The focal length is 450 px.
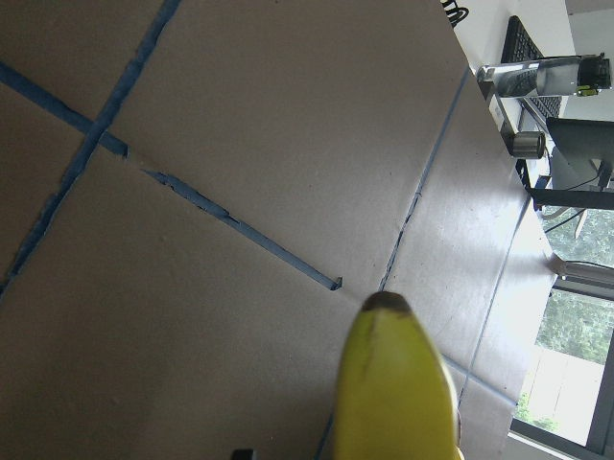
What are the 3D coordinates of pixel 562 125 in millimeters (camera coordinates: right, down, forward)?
(496, -209, 866)

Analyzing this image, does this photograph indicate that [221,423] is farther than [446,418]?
Yes

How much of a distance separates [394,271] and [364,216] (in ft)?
0.368

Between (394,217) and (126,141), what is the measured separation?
14.30 inches

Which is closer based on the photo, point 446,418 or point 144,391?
point 446,418

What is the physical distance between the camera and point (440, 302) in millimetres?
719

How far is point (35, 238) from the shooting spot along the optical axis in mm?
277

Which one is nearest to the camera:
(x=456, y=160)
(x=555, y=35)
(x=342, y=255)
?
(x=342, y=255)

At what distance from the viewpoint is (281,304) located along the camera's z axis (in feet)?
1.470

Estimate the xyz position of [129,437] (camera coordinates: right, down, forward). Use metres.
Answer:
(-0.138, 0.159, 0.344)

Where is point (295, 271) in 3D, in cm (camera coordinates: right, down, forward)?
(-1.2, 4.0, 45.6)

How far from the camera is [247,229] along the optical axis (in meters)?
0.402

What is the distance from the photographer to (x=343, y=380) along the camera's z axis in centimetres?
12.2

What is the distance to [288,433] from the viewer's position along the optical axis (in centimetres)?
48.4

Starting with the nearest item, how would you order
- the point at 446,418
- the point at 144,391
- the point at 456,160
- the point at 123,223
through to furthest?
the point at 446,418, the point at 123,223, the point at 144,391, the point at 456,160

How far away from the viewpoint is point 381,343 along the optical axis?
12.7 centimetres

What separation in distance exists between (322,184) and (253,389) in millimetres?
218

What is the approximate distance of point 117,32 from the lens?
295 millimetres

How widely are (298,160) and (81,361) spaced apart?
25.3 cm

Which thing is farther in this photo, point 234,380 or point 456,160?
point 456,160

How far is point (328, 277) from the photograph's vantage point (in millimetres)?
498

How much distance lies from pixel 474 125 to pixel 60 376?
65.6 cm

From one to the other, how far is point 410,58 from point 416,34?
0.110 feet
